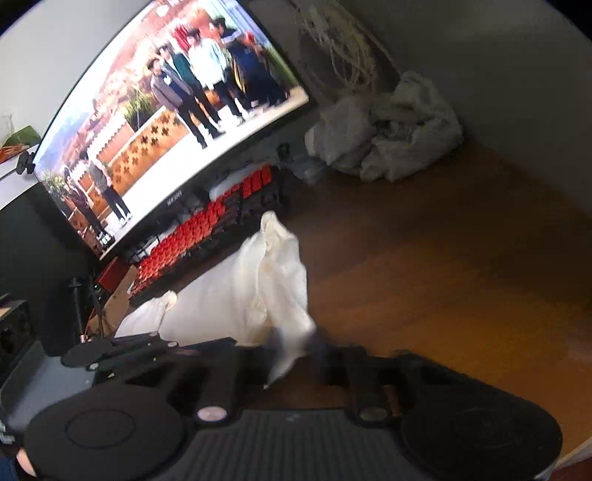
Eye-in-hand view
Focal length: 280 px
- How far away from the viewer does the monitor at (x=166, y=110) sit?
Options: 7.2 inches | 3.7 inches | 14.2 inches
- 14.2 inches
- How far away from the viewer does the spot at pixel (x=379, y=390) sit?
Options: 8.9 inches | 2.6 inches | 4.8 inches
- 2.6 inches
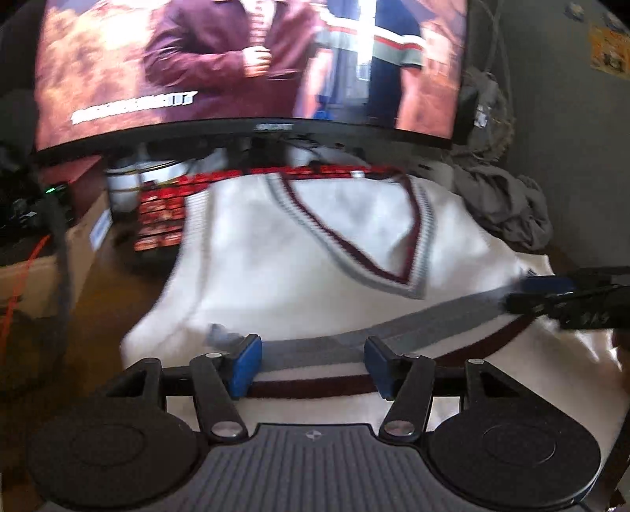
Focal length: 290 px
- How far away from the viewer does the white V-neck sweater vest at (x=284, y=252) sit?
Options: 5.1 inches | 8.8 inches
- 8.8 inches
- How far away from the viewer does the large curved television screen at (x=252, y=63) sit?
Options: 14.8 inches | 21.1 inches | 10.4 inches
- 10.4 inches
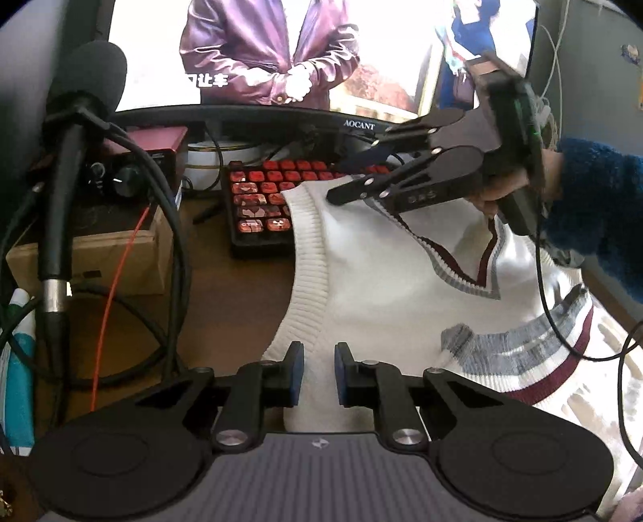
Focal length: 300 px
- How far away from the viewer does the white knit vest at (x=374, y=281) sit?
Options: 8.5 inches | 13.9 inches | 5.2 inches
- 8.5 inches
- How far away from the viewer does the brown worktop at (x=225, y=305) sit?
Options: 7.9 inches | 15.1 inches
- 7.9 inches
